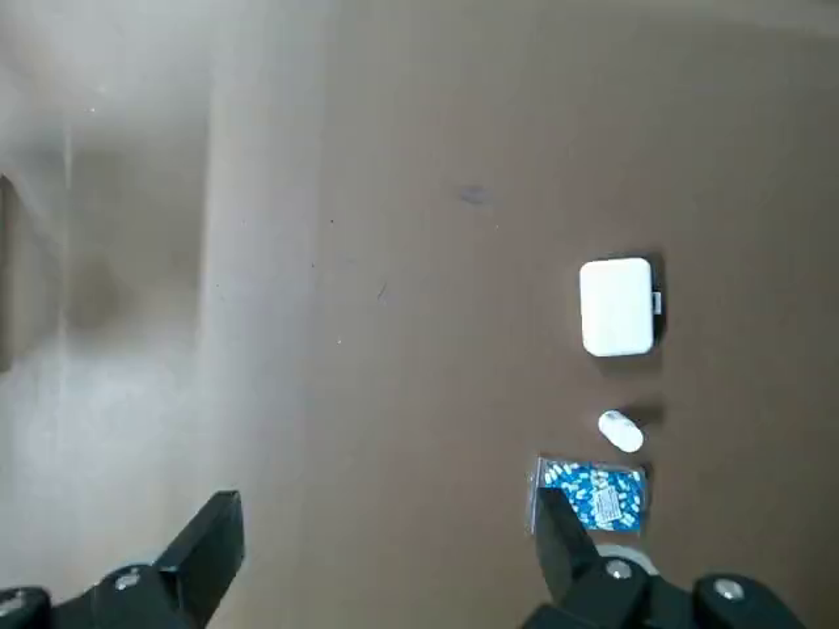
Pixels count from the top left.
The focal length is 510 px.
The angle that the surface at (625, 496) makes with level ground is 5 degrees.
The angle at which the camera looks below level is 84 degrees.
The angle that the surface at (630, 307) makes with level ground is 8 degrees.
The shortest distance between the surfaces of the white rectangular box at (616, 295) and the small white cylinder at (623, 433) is 7.3 cm.
